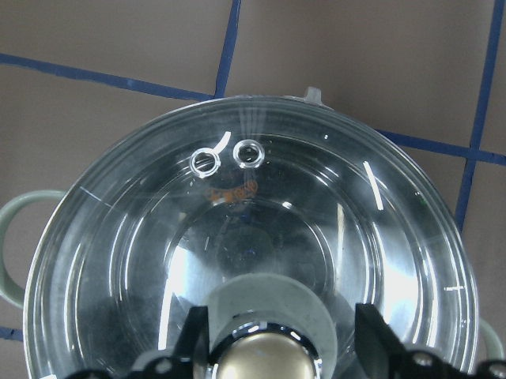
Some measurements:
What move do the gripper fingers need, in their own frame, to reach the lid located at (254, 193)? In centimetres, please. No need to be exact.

1 centimetre left, 5 centimetres up, 6 centimetres forward

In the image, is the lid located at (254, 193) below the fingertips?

no

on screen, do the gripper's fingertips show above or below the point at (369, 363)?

above

